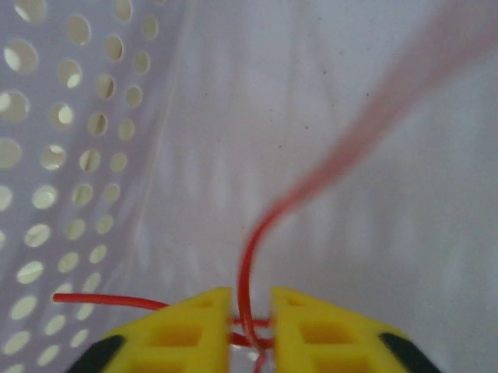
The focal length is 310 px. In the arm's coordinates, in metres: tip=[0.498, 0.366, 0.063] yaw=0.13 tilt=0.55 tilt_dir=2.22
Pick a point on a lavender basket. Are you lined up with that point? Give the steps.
Lavender basket: pixel (62, 155)
Spot straight below the gripper: (276, 270)
Error right in the image ≈ -0.066 m
Error up in the image ≈ 0.047 m
Image right, in the arm's axes = (cos(yaw), sin(yaw)) = (cos(0.13), sin(0.13)) = (0.992, 0.130)
Image up, in the arm's axes = (-sin(yaw), cos(yaw)) = (-0.130, 0.992)
Move = error right * image right + error up * image up = -0.066 * (0.992, 0.130) + 0.047 * (-0.130, 0.992) = (-0.072, 0.038) m
Goal = tip + move = (0.498, 0.366) + (-0.072, 0.038) = (0.426, 0.404) m
Distance to move = sqrt((-0.072)^2 + 0.038^2) = 0.081 m
Lined up (within 0.02 m)? 0.081 >= 0.02, so no
